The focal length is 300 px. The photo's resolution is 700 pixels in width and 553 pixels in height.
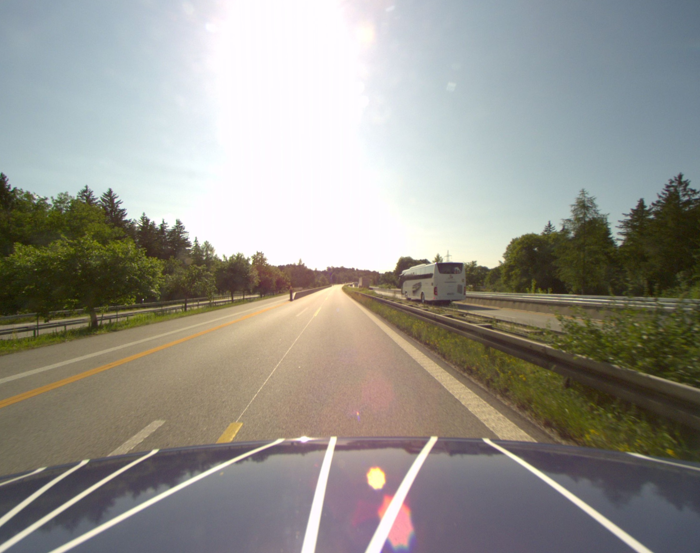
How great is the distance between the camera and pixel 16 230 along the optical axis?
112ft

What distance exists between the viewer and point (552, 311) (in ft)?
54.3

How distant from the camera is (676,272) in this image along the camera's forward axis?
186 feet

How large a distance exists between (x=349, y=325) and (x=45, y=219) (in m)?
50.7

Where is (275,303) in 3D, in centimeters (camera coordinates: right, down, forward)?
(-706, 255, 2723)

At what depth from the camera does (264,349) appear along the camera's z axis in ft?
25.5

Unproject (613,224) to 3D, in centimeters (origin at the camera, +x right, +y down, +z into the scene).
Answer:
(2126, -415, 2564)

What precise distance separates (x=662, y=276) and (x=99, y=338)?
80.0 metres

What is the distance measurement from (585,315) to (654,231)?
194 ft

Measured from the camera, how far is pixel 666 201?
5571cm

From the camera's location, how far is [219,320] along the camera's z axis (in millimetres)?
14364

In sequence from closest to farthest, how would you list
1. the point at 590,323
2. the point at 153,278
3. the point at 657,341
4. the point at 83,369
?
the point at 83,369
the point at 657,341
the point at 590,323
the point at 153,278

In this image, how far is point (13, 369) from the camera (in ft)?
19.7

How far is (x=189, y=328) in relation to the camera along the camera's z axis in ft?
38.3

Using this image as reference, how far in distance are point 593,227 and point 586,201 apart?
244 centimetres

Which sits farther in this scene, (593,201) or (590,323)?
(593,201)

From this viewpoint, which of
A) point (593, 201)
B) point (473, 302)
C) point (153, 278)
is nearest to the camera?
point (153, 278)

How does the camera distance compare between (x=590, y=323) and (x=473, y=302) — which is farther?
(x=473, y=302)

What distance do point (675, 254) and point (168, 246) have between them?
338 feet

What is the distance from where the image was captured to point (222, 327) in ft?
39.1

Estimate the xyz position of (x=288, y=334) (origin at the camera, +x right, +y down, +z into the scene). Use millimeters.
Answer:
(-2240, 2048, 10318)

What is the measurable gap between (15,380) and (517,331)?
14726mm

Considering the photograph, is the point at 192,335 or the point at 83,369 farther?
the point at 192,335
